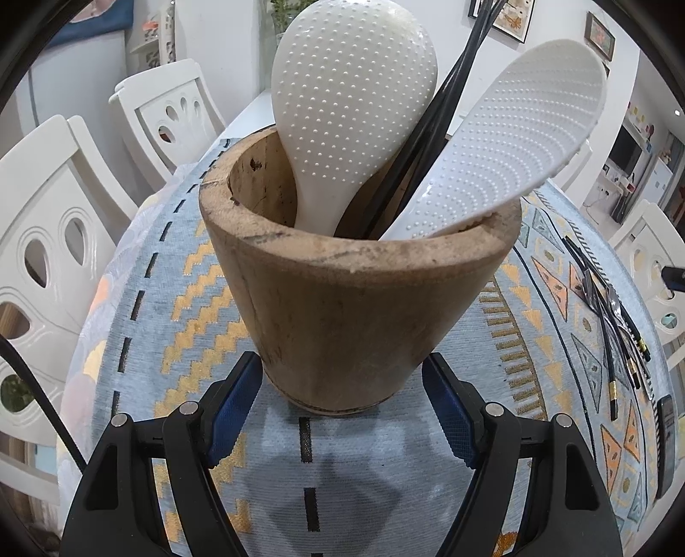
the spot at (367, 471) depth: 11.4 cm
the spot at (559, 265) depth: 24.4 cm
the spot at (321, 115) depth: 6.9 cm
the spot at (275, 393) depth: 13.8 cm
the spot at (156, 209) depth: 22.8 cm
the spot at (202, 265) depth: 18.7 cm
